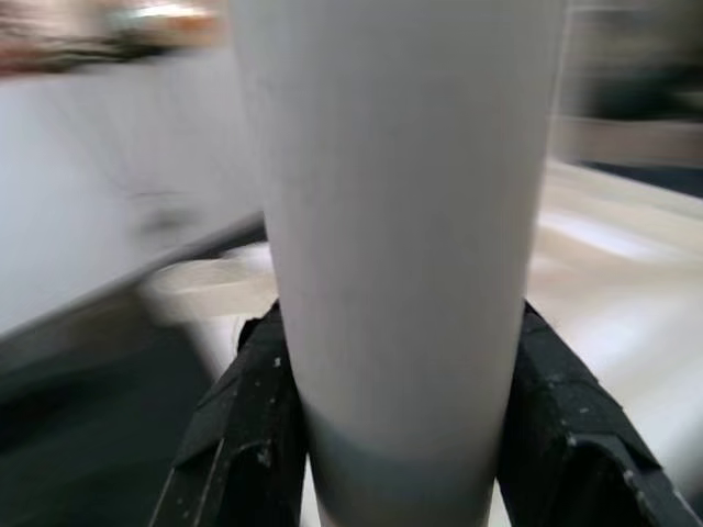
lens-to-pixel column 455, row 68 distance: 4.6 centimeters.
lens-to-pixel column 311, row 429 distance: 6.8 centimeters.
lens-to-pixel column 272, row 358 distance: 7.0 centimeters.
